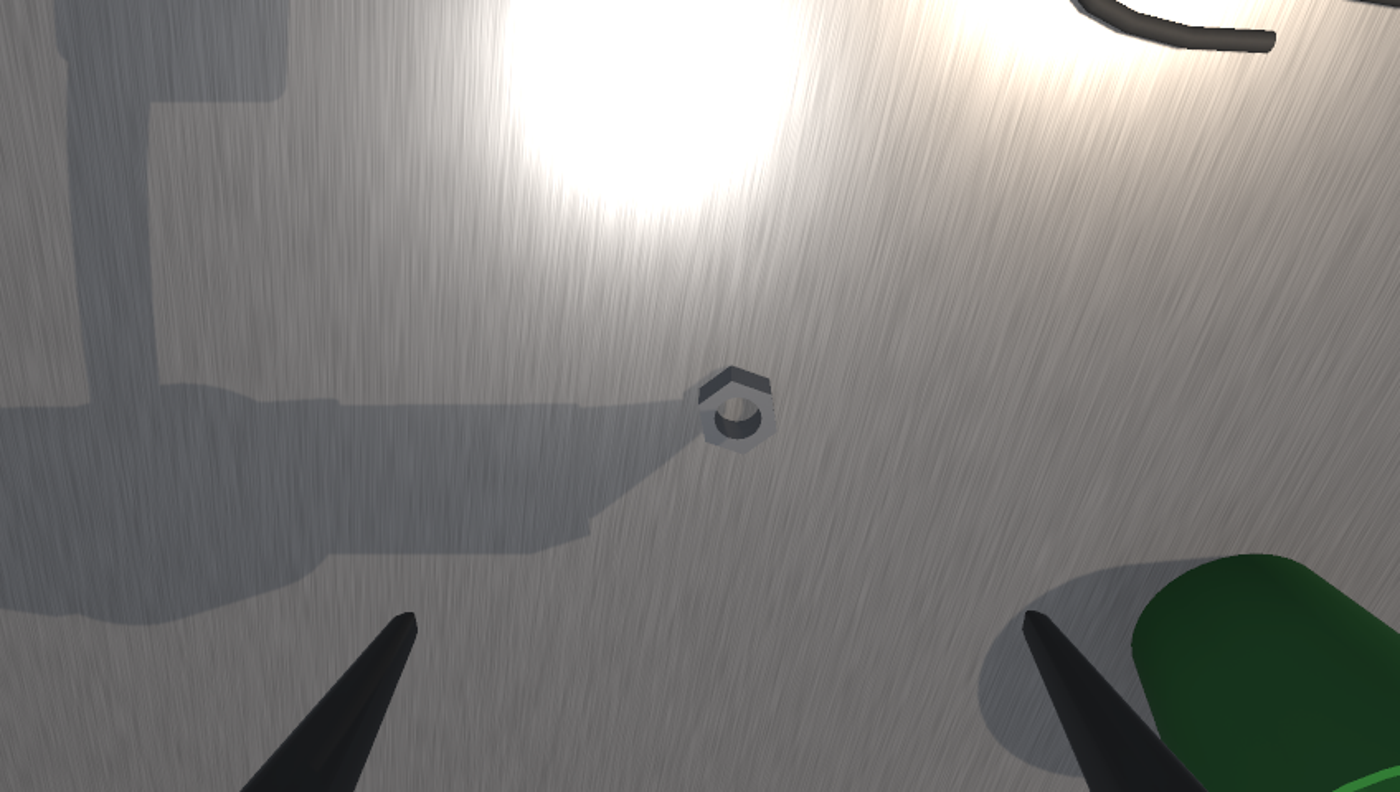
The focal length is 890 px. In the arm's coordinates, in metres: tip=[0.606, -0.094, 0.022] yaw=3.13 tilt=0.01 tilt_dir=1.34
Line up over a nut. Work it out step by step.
Nut: at (737, 429)
Where the gripper would land: (716, 349)
Error right in the picture ~ 0.005 m
Error up in the picture ~ -0.022 m
Picture right, in the arm's axes = (cos(yaw), sin(yaw)) = (cos(3.13), sin(3.13)) = (-1.000, 0.012)
Picture up, in the arm's axes = (-sin(yaw), cos(yaw)) = (-0.012, -1.000)
Move = error right * picture right + error up * picture up = 0.005 * (-1.000, 0.012) + (-0.022) * (-0.012, -1.000) = (-0.005, 0.022) m
New position = tip + move = (0.606, -0.094) + (-0.005, 0.022) = (0.601, -0.072) m
Distance to move = sqrt((-0.005)**2 + 0.022**2) = 0.023 m
Already lined up (within 0.02 m)? 0.023 >= 0.02, so no
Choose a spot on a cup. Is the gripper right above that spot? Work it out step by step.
Cup: at (1272, 680)
Where the gripper would land: (716, 349)
Error right in the picture ~ 0.135 m
Error up in the picture ~ -0.067 m
Picture right, in the arm's axes = (cos(yaw), sin(yaw)) = (cos(3.13), sin(3.13)) = (-1.000, 0.012)
Picture up, in the arm's axes = (-sin(yaw), cos(yaw)) = (-0.012, -1.000)
Move = error right * picture right + error up * picture up = 0.135 * (-1.000, 0.012) + (-0.067) * (-0.012, -1.000) = (-0.134, 0.069) m
New position = tip + move = (0.606, -0.094) + (-0.134, 0.069) = (0.472, -0.025) m
Distance to move = sqrt((-0.134)**2 + 0.069**2) = 0.151 m
Lined up (within 0.02 m)? 0.151 >= 0.02, so no
